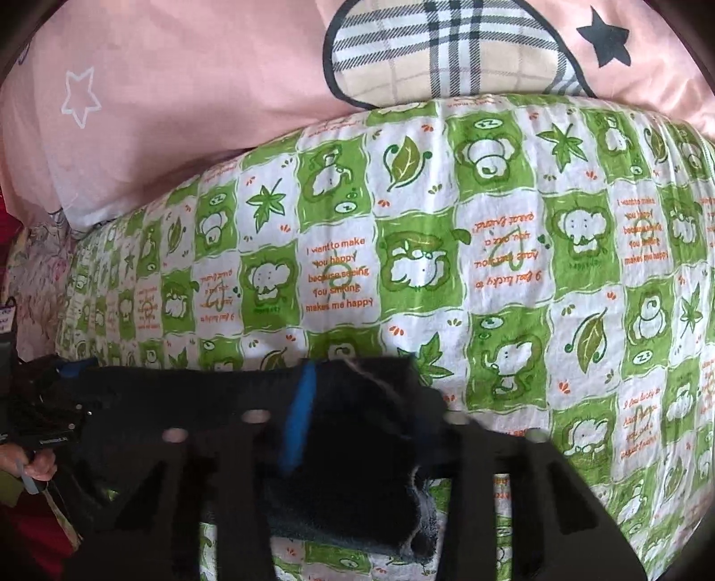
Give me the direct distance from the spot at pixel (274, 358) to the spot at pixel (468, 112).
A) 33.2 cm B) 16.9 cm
B
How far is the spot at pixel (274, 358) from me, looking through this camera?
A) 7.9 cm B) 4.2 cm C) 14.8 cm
C
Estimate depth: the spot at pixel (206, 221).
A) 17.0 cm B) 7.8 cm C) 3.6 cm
A
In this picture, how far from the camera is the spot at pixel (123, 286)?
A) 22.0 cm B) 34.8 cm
A
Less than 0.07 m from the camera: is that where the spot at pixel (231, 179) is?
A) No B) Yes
A
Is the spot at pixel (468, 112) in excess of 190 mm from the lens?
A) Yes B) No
B
